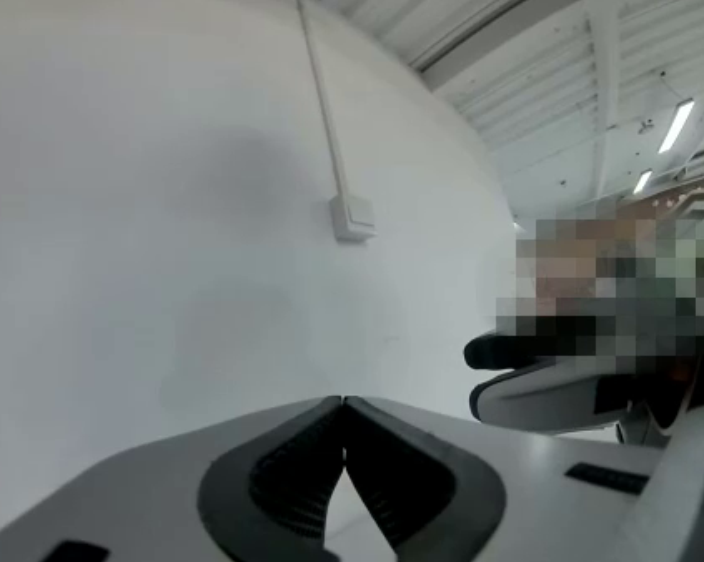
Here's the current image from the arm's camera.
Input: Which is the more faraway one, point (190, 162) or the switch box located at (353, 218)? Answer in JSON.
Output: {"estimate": "switch box located at (353, 218)"}
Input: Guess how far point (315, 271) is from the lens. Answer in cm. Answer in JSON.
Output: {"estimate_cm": 42.8}
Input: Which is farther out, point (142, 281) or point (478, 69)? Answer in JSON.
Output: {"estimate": "point (478, 69)"}
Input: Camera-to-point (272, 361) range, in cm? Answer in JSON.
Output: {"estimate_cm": 34.6}
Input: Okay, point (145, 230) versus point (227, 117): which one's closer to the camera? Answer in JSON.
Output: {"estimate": "point (145, 230)"}
